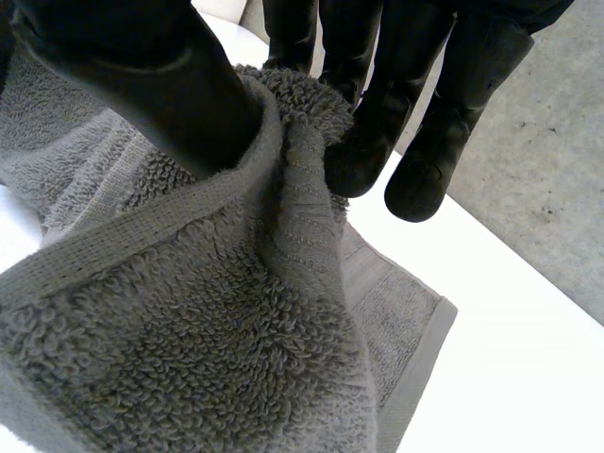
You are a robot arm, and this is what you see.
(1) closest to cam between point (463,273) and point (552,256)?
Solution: point (463,273)
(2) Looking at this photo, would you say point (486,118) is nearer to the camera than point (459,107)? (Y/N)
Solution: N
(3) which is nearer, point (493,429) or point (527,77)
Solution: point (493,429)
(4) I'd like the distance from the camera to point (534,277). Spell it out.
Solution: fifty-four centimetres
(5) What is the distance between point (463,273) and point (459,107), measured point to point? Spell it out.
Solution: forty centimetres
